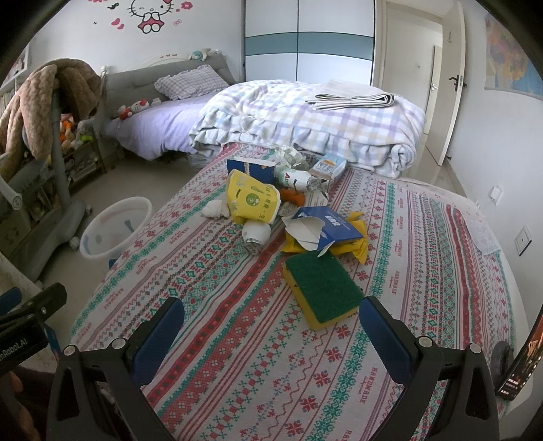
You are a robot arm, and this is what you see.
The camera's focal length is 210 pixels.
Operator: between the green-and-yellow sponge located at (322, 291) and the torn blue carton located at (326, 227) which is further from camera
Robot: torn blue carton
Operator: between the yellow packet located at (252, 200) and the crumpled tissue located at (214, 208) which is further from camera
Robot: crumpled tissue
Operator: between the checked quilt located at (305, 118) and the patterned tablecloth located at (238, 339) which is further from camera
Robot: checked quilt
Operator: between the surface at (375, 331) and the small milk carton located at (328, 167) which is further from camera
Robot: small milk carton located at (328, 167)
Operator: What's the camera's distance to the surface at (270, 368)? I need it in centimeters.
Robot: 17.1
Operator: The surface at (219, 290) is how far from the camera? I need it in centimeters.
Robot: 23.4
